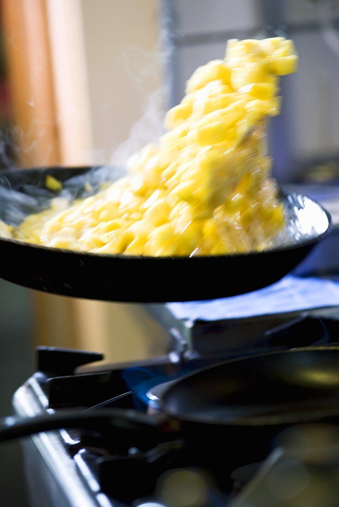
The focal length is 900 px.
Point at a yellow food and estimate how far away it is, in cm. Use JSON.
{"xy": [190, 171], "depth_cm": 70.4}
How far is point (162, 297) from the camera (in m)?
0.675
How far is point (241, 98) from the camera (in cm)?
73.1
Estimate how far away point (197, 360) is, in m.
0.828
